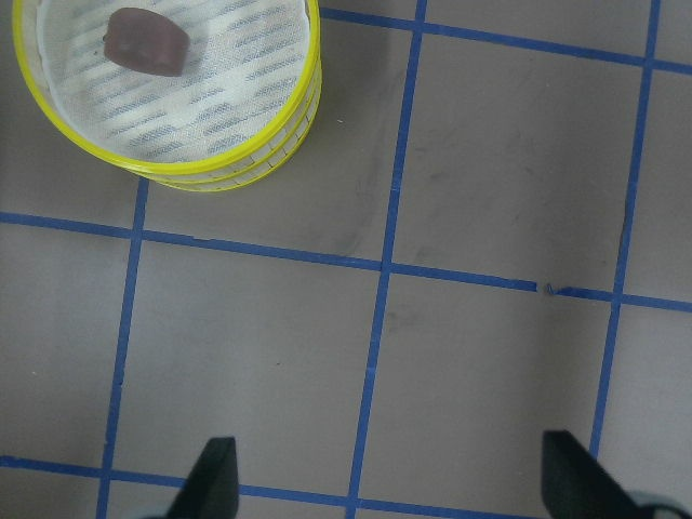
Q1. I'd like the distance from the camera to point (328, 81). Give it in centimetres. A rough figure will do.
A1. I'd say 49 centimetres.

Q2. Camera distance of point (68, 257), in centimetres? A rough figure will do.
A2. That's 48 centimetres.

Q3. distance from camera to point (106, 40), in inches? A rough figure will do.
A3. Approximately 15 inches.

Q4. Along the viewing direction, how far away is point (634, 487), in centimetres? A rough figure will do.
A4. Around 51 centimetres.

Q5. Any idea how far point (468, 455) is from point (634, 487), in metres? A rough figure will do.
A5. Around 0.18 metres, point to point.

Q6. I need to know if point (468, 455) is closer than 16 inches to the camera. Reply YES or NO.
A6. NO

